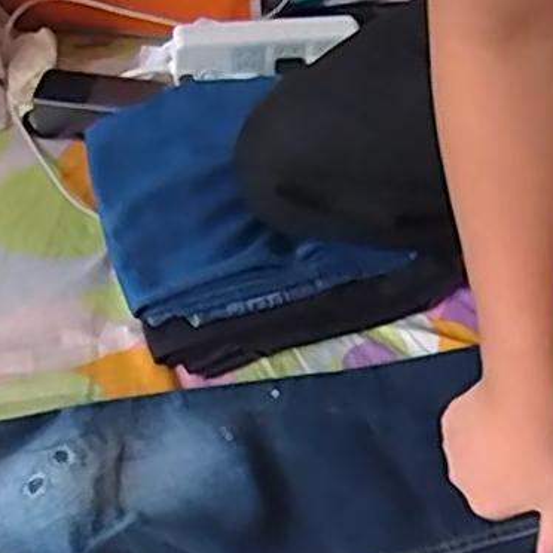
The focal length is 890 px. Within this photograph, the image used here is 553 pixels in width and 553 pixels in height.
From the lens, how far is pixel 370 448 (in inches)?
25.89

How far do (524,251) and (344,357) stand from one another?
24.9 cm

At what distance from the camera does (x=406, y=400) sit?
68.1cm

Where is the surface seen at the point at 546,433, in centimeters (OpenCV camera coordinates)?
(16.0, 9.2, 52.9)

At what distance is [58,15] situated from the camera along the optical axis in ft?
2.997

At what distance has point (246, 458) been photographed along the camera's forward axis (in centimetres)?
64.3

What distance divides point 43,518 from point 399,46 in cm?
42.3

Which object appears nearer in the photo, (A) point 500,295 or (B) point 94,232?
(A) point 500,295

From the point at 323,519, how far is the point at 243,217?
0.258 m

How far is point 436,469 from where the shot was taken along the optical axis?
0.641 meters

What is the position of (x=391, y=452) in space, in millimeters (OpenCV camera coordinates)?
(84, 127, 655)

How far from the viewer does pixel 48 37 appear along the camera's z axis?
0.901 m

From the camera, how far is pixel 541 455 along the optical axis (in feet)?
1.750

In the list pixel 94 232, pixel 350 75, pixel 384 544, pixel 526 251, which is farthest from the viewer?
pixel 94 232

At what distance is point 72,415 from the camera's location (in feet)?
2.153

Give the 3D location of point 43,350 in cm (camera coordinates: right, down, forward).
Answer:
(-18.3, 5.7, 71.7)

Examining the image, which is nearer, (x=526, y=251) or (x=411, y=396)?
(x=526, y=251)

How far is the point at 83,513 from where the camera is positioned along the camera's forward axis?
620 mm

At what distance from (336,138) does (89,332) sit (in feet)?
0.828

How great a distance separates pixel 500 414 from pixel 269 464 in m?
0.180

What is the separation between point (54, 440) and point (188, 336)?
12.1 cm

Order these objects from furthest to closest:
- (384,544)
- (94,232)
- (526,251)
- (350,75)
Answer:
(94,232) → (350,75) → (384,544) → (526,251)

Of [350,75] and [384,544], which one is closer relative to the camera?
[384,544]
